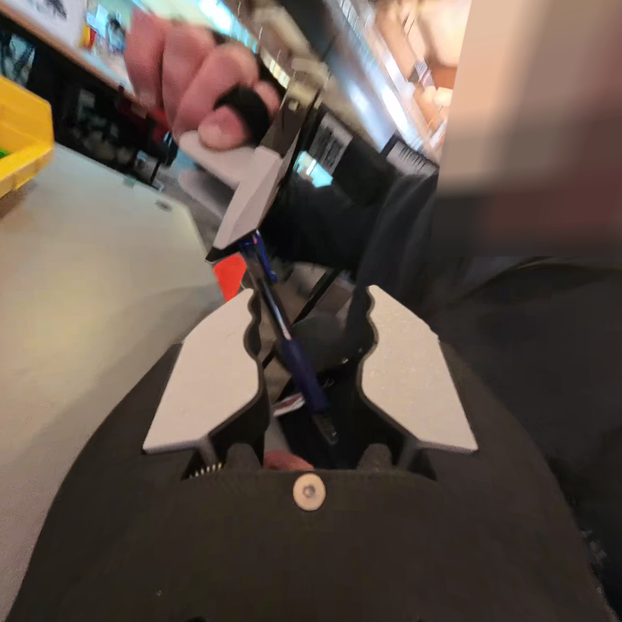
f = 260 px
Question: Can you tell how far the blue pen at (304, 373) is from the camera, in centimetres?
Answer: 13.2 cm

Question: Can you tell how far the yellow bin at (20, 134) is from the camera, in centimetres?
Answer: 36.5 cm

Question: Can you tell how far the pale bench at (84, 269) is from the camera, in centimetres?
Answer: 31.1 cm

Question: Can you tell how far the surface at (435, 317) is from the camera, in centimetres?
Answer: 31.2 cm

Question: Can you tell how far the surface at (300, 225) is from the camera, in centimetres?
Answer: 43.4 cm

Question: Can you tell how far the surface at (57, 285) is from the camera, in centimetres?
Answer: 27.2 cm

